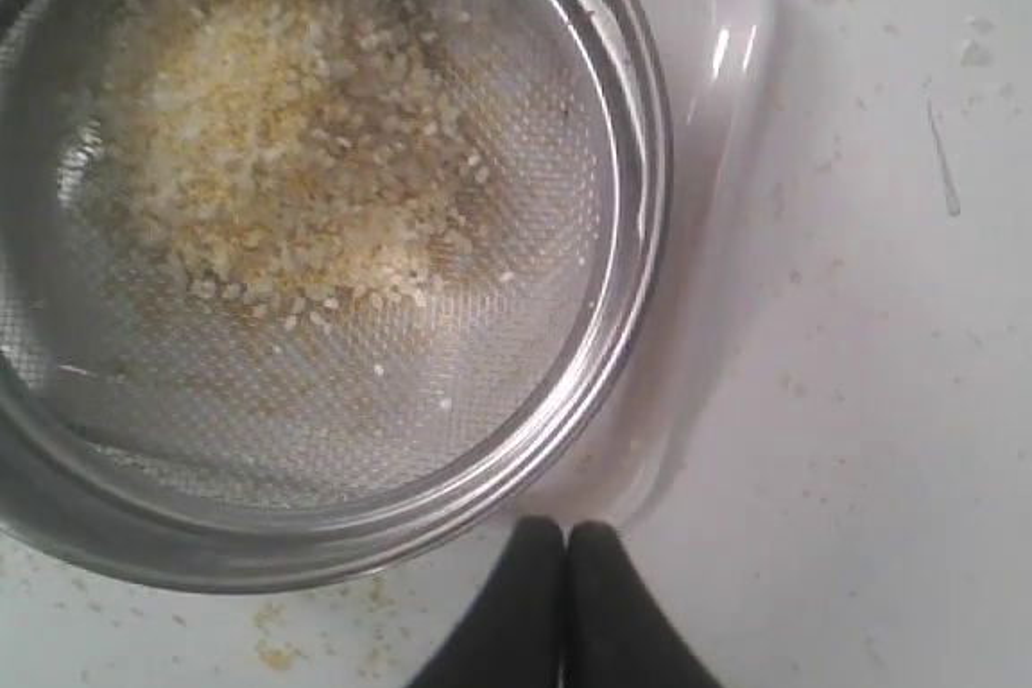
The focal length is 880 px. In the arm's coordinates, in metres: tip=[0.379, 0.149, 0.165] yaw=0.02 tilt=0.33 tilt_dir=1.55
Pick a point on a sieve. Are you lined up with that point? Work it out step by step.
Sieve: pixel (189, 448)
Where the gripper would land: (551, 479)
Offset right in the image ≈ -0.107 m
Offset up in the image ≈ 0.008 m
Image right, in the arm's axes = (cos(yaw), sin(yaw)) = (cos(0.02), sin(0.02)) = (1.000, 0.020)
Image up, in the arm's axes = (-sin(yaw), cos(yaw)) = (-0.020, 1.000)
Move = offset right * image right + offset up * image up = -0.107 * (1.000, 0.020) + 0.008 * (-0.020, 1.000) = (-0.107, 0.006) m
New position = tip + move = (0.379, 0.149) + (-0.107, 0.006) = (0.272, 0.155) m
Length of the move = sqrt((-0.107)^2 + 0.006^2) = 0.107 m
Lined up (within 0.02 m)? 0.107 >= 0.02, so no
